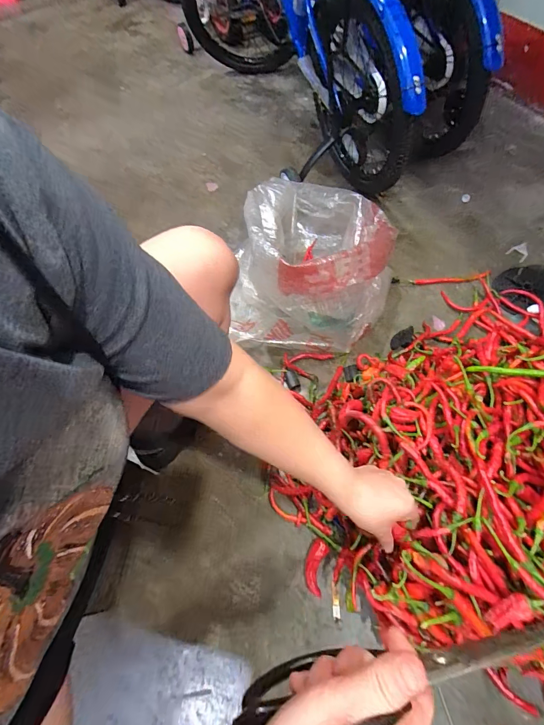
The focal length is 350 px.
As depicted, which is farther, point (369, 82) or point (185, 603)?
point (369, 82)

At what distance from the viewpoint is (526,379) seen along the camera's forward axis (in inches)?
19.46

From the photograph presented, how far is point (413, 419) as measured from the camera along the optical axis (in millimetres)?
538

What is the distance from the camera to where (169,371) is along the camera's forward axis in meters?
0.259

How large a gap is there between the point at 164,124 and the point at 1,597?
4.736 feet

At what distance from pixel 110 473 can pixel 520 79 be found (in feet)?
5.333

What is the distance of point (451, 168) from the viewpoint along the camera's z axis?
0.967 metres

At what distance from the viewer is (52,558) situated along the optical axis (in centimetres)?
21.1

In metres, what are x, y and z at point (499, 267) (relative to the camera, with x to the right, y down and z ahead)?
(0.576, -0.245, 0.811)

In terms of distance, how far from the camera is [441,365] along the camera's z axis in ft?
1.975

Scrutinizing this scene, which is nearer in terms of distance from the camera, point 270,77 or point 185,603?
point 185,603

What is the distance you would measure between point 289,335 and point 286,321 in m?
0.032

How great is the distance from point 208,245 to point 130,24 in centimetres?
185.2

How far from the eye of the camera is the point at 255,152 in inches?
42.98

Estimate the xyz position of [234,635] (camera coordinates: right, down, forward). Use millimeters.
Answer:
(-52, 422, 601)

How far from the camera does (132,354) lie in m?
0.229

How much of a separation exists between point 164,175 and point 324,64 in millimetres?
599

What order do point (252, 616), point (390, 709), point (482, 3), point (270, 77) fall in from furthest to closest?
point (270, 77) → point (482, 3) → point (252, 616) → point (390, 709)

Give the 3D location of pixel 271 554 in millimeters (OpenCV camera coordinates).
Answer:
(5, 318, 629)

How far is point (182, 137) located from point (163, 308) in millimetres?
1230

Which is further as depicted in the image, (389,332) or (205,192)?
(205,192)

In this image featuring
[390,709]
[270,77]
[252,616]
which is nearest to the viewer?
[390,709]

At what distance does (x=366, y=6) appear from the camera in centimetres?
58.8
